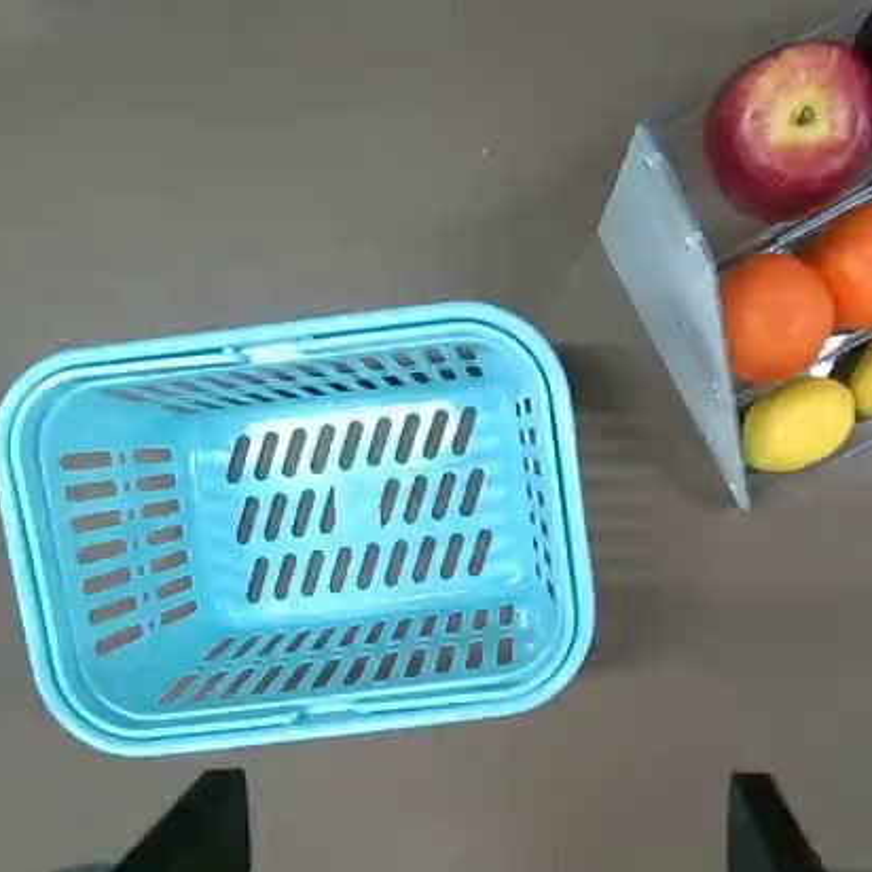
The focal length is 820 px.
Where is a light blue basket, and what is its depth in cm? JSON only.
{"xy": [291, 530], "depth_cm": 63.5}
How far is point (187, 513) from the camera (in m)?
0.618
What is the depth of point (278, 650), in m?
0.582
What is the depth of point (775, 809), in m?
0.125
